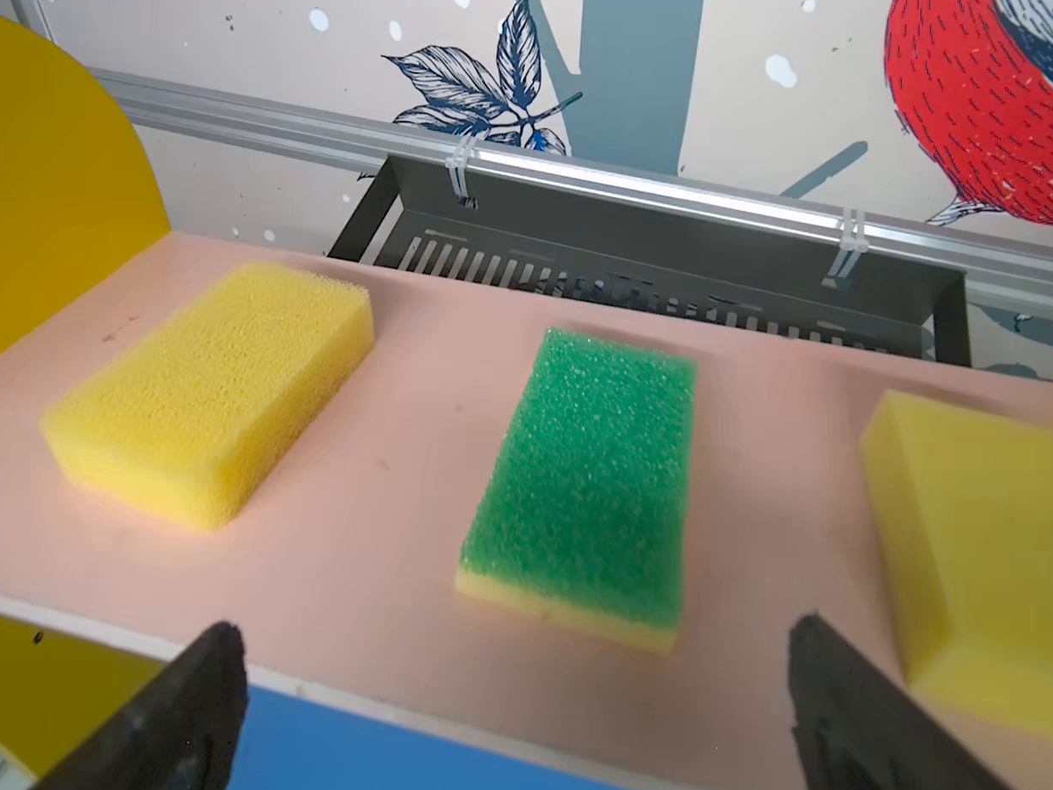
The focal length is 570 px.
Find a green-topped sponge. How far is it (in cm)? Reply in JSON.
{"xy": [574, 548], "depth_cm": 17.7}
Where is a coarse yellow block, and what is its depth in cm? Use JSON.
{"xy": [177, 427], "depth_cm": 19.6}
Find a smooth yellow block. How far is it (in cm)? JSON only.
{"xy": [1050, 629], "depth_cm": 15.6}
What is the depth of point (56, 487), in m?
0.20
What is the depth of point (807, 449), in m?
0.24
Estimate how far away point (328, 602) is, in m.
0.18
